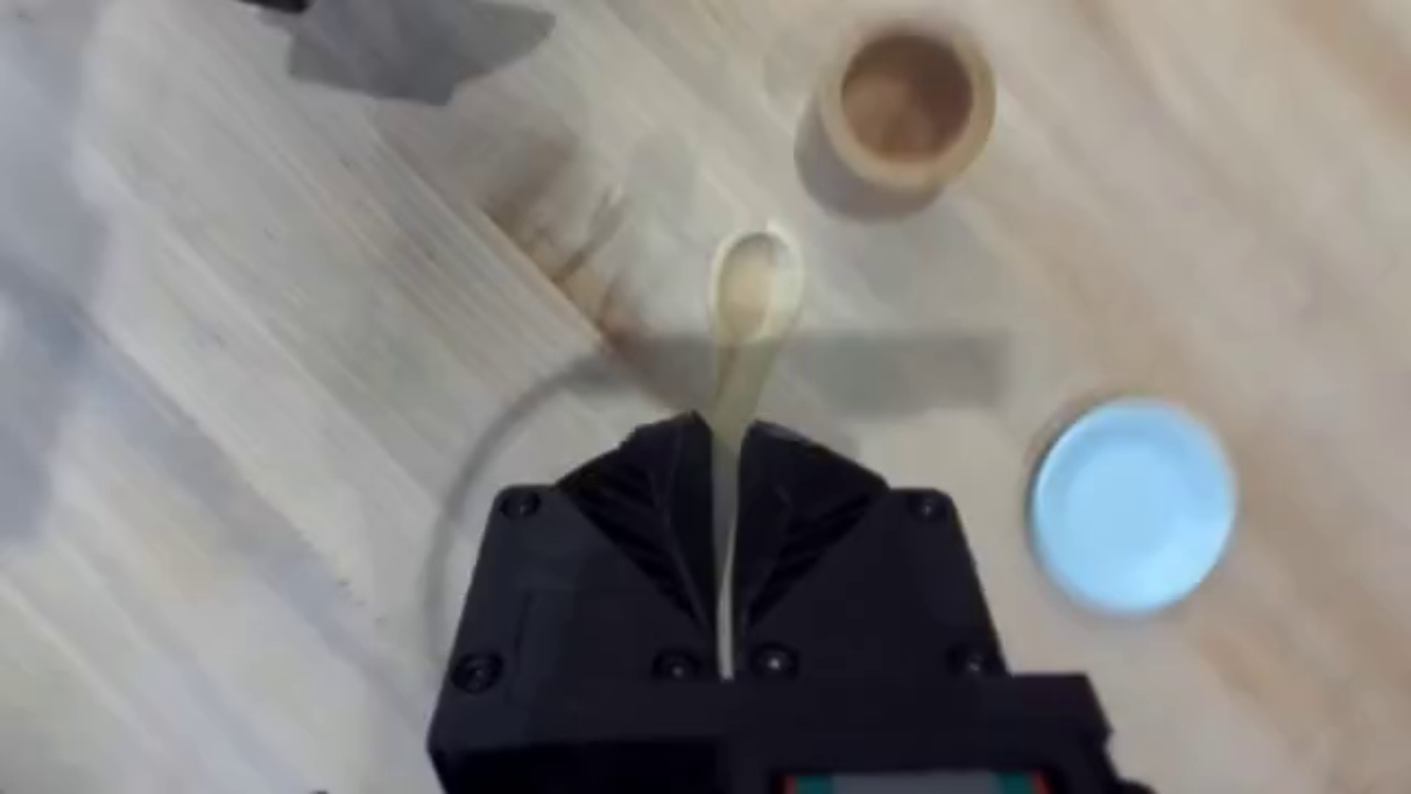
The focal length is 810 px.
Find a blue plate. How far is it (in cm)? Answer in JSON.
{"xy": [1136, 506], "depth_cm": 32.1}
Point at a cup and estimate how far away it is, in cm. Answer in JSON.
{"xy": [905, 100], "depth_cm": 29.2}
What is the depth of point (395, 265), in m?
0.314
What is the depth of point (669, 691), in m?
0.103
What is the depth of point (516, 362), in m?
0.316
